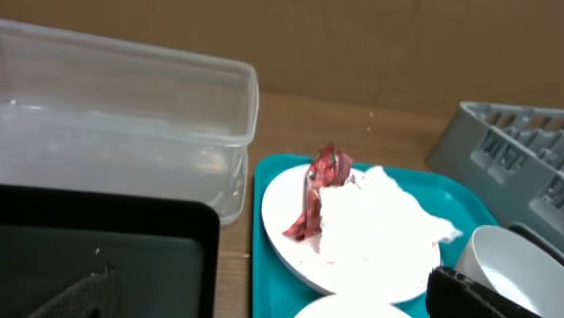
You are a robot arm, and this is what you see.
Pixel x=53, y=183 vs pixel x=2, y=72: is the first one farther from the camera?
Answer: no
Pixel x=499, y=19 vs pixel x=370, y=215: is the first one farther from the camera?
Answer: yes
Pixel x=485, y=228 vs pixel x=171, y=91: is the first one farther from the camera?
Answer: no
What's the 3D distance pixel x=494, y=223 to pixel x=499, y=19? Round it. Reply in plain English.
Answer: My estimate is 41 cm.
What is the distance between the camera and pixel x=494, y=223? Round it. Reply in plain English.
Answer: Close to 39 cm.
